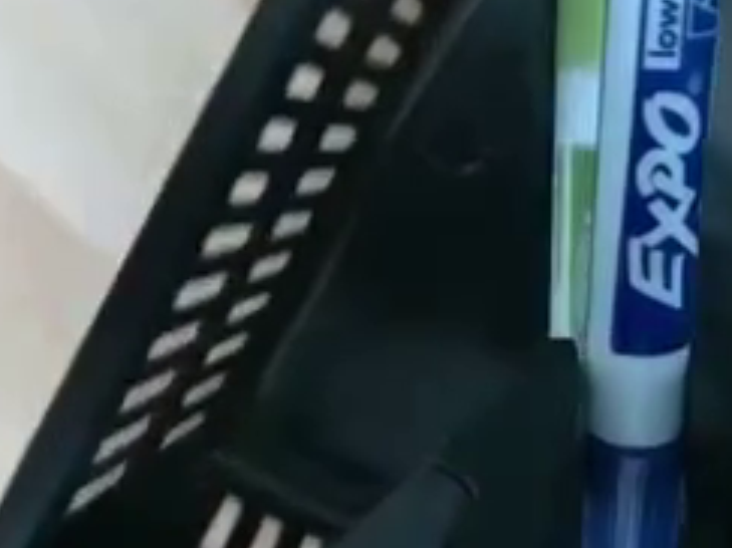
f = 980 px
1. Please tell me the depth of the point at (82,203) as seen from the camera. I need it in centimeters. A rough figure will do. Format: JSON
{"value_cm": 16}
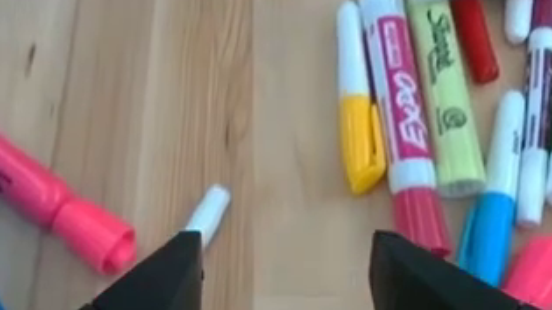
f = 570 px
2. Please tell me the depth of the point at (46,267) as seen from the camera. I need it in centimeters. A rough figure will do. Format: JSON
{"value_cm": 19}
